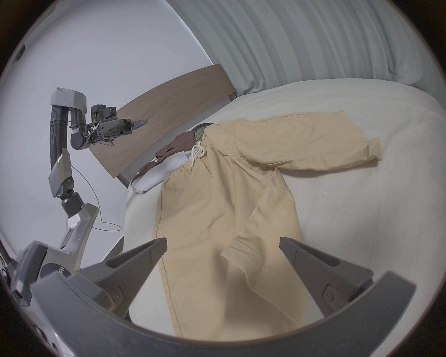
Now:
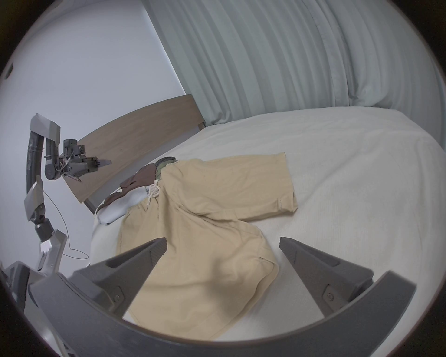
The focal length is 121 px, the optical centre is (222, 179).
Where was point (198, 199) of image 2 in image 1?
[265, 148]
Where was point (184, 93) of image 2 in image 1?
[211, 63]
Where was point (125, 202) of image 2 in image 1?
[163, 168]
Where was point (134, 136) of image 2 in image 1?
[165, 108]
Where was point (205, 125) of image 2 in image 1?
[236, 95]
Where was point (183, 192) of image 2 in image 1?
[242, 143]
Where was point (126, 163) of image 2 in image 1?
[158, 135]
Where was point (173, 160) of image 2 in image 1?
[212, 124]
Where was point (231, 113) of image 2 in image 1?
[265, 82]
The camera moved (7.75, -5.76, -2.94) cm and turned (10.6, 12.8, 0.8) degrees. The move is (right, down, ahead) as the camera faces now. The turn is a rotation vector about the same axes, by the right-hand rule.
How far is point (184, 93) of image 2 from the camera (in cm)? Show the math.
Match in image 1: (211, 63)
Lens distortion: too large to triangulate
Depth ≈ 125.8 cm
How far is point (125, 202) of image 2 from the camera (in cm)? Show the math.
Match in image 1: (163, 168)
Lens distortion: too large to triangulate
Depth ≈ 41.5 cm
